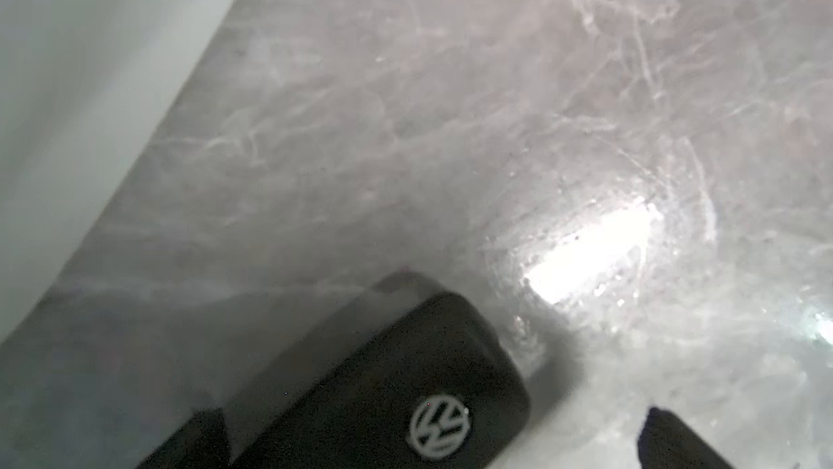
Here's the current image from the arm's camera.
Looking at this image, is the storage box at pixel <60, 48> placed to the right or the left of the car key at pixel <377, 442>?
Options: left | right
left
With the car key at pixel <377, 442> as the fixed target, is the storage box at pixel <60, 48> moved down or up in the image?
Options: up | down
down
